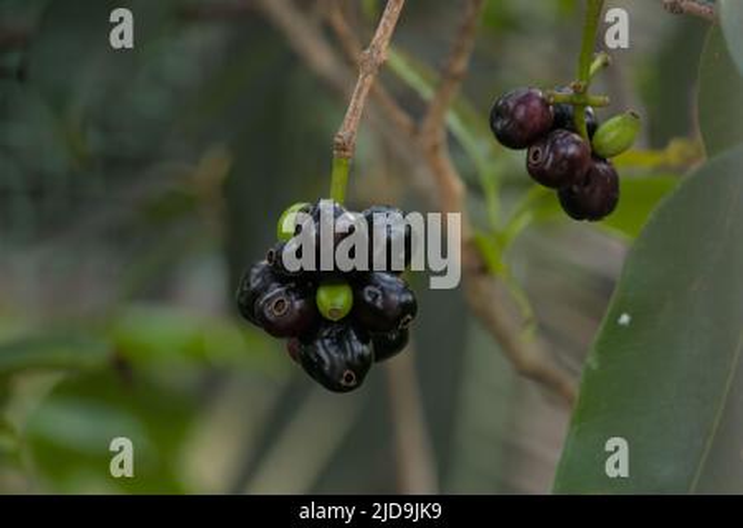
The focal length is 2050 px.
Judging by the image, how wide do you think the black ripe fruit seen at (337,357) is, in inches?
0.6 in
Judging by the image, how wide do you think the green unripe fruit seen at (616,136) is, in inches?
0.3 in
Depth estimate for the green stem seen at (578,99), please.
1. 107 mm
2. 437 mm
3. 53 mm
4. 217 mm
2. 437 mm
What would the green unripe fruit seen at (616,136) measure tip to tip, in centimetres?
1.2 cm
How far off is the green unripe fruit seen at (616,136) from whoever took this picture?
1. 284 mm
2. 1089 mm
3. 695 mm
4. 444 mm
4. 444 mm
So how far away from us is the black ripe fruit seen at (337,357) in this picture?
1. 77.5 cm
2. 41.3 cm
2. 41.3 cm
